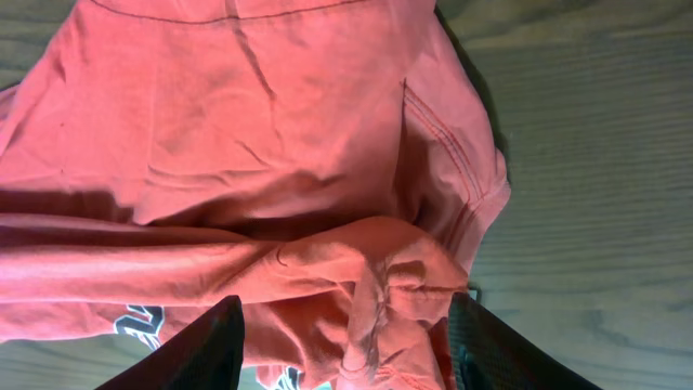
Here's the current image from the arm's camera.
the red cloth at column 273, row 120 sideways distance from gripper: left 45 mm
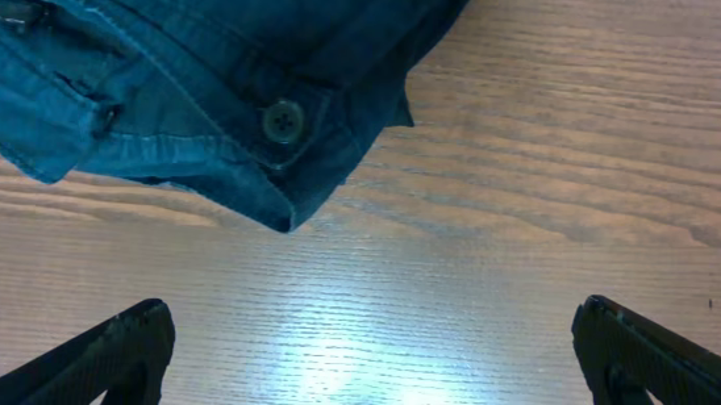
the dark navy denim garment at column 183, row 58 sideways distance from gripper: left 68 mm
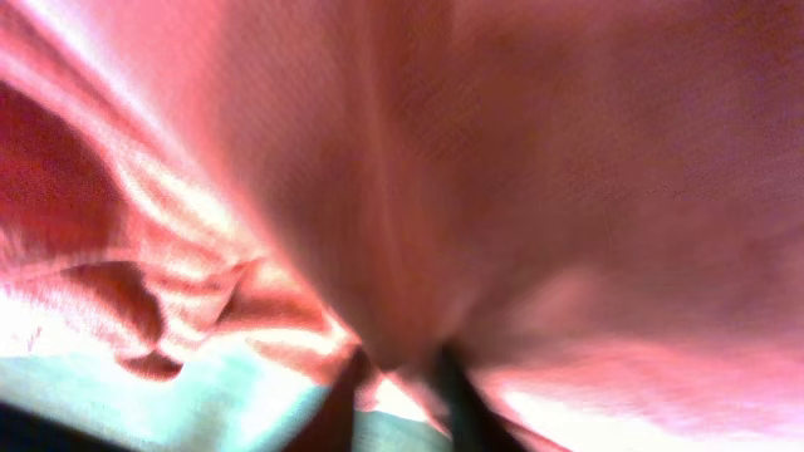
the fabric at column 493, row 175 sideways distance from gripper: right 24 mm
